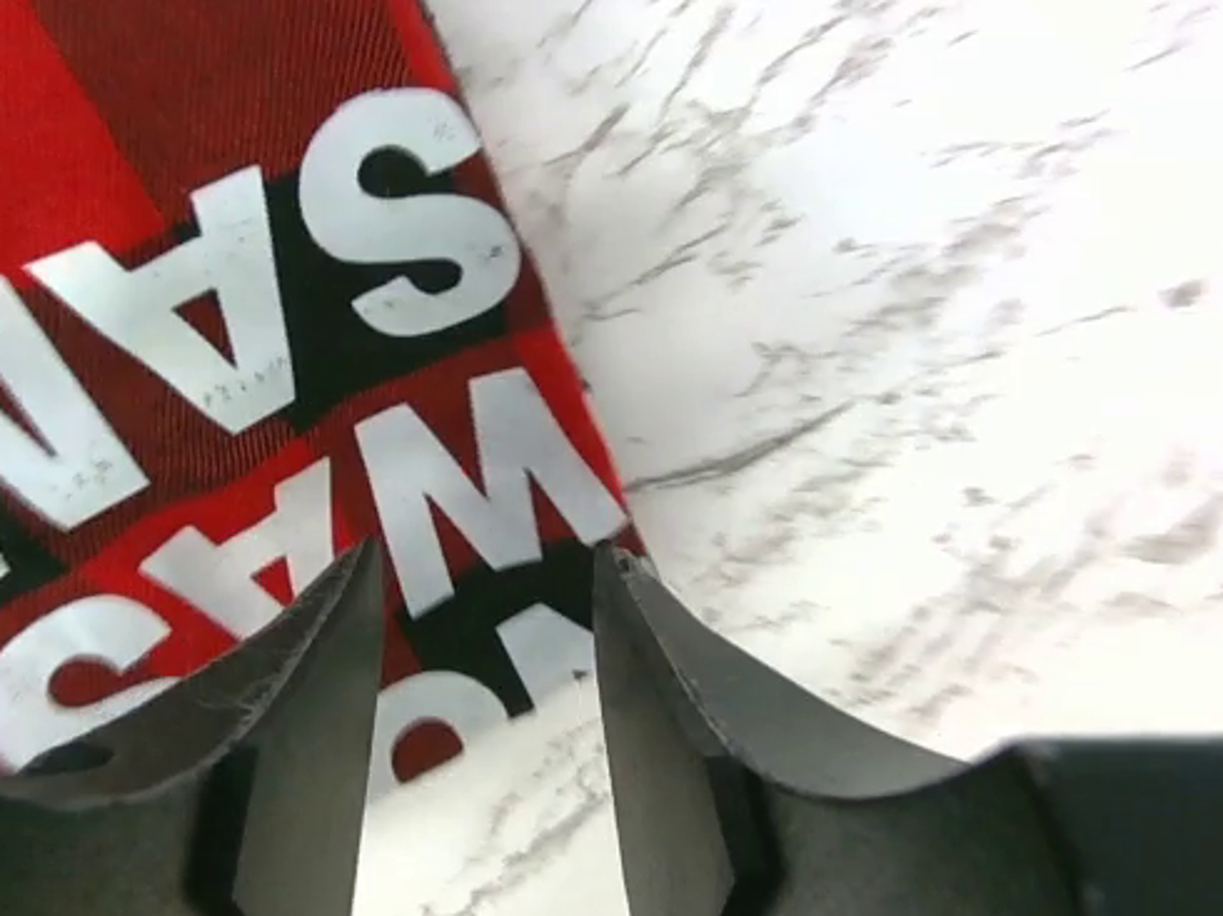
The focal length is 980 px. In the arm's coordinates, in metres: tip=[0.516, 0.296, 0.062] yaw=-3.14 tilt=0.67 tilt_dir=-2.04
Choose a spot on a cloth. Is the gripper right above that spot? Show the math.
Cloth: at (128, 298)
Spot straight below the gripper: (453, 540)
Offset right in the picture ≈ -0.047 m
Offset up in the picture ≈ 0.043 m
Picture right, in the arm's axes = (cos(yaw), sin(yaw)) = (cos(-3.14), sin(-3.14)) = (-1.000, -0.002)
Picture up, in the arm's axes = (-sin(yaw), cos(yaw)) = (0.002, -1.000)
Move = offset right × picture right + offset up × picture up = -0.047 × (-1.000, -0.002) + 0.043 × (0.002, -1.000) = (0.047, -0.043) m
New position = tip + move = (0.516, 0.296) + (0.047, -0.043) = (0.563, 0.253) m
Distance to move = √(0.047² + (-0.043)²) = 0.064 m
Lined up (within 0.02 m)? 0.064 ≥ 0.02, so no
